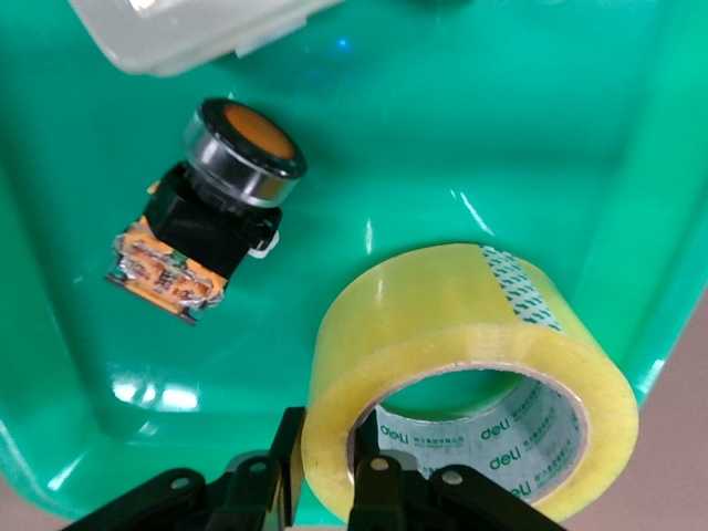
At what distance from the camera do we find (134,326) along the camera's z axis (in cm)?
18.0

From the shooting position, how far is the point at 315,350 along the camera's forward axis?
0.556 ft

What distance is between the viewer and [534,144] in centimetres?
14.5

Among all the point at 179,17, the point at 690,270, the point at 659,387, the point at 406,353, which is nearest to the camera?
the point at 179,17

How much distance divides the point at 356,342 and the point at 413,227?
50mm

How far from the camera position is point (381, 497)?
0.099 metres

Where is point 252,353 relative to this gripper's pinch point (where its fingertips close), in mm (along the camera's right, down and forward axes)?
(-36, -26, 24)

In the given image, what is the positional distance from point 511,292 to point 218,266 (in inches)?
3.61

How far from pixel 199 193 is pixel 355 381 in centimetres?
7.1

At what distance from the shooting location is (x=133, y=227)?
0.128 metres

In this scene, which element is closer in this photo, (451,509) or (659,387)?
(451,509)

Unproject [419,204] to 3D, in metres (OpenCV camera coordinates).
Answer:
(0.023, -0.024, 0.155)

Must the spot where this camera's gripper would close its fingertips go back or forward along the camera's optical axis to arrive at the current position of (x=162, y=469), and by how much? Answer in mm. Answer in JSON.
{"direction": "forward", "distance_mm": 46}

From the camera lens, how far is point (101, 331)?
0.180 meters

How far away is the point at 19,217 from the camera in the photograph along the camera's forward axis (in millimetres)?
151

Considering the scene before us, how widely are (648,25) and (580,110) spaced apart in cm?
2.8

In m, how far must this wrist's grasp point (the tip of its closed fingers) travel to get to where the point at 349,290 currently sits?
0.055

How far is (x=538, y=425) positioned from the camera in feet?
0.562

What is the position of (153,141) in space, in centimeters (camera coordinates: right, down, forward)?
(-6.7, -4.3, 14.1)

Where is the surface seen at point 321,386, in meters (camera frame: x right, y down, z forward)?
(-0.012, 0.037, 0.137)

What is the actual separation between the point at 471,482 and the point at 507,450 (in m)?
0.081

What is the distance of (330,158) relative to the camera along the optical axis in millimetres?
146

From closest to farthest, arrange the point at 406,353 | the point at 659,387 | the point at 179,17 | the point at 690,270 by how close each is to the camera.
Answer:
the point at 179,17 < the point at 406,353 < the point at 690,270 < the point at 659,387

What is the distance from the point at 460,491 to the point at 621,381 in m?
0.063

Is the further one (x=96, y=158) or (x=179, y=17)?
(x=96, y=158)

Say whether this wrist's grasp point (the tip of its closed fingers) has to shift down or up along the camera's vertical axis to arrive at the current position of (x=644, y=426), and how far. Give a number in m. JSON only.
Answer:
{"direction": "down", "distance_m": 0.021}
